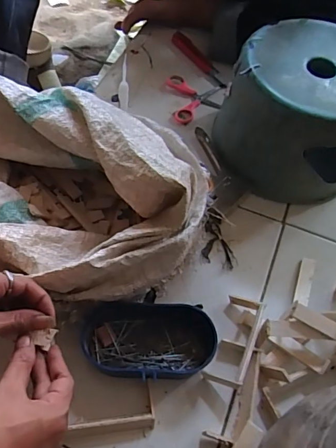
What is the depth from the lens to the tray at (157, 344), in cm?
50.5
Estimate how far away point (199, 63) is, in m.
0.822
